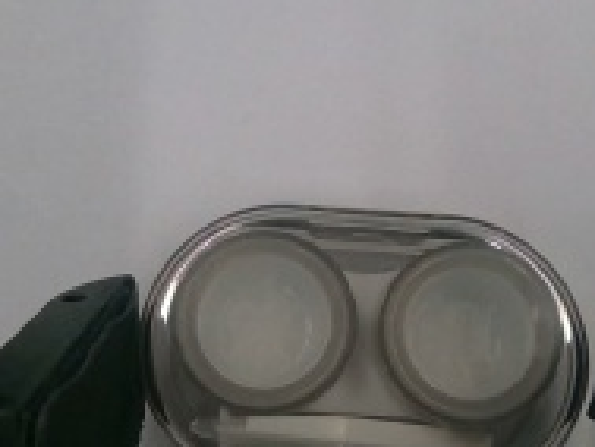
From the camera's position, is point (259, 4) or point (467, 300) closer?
point (467, 300)

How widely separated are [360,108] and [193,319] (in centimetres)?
5.1

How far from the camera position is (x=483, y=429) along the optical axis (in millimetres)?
95

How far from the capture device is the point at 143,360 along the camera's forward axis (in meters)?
0.089

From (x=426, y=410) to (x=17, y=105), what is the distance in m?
0.089

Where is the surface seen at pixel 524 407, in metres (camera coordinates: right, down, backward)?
(0.032, 0.026, -0.095)

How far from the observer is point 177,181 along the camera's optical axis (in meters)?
0.121

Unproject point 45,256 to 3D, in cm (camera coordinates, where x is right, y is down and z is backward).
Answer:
(-4.3, 0.6, -11.8)

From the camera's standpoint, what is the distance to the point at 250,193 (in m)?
0.121

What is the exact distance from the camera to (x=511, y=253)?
0.329 ft

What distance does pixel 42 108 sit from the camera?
0.410 feet

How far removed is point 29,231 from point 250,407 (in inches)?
2.08

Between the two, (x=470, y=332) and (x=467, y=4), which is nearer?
(x=470, y=332)

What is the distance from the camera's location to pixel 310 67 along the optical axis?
0.127 meters

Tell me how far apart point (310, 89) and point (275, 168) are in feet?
0.053

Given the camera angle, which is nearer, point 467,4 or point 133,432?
point 133,432

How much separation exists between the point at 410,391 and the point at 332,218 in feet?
0.093

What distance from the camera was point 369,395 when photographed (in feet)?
0.317

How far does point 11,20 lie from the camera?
0.426ft

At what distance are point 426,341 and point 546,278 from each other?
0.019 meters

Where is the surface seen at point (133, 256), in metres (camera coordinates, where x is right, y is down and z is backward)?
(-0.028, 0.006, -0.118)
